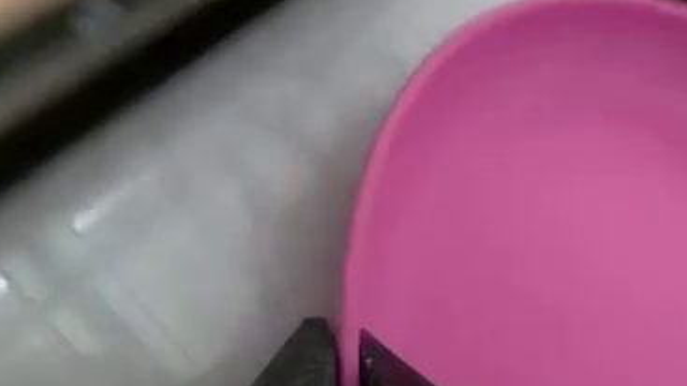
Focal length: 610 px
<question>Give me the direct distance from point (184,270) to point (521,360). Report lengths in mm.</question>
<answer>80</answer>
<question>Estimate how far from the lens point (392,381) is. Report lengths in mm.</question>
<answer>79</answer>
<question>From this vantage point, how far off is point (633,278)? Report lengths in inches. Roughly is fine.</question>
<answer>7</answer>
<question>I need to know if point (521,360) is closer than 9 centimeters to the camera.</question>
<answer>No</answer>
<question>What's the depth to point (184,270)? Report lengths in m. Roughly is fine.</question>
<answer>0.12</answer>
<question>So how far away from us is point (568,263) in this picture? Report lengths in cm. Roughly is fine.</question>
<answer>16</answer>
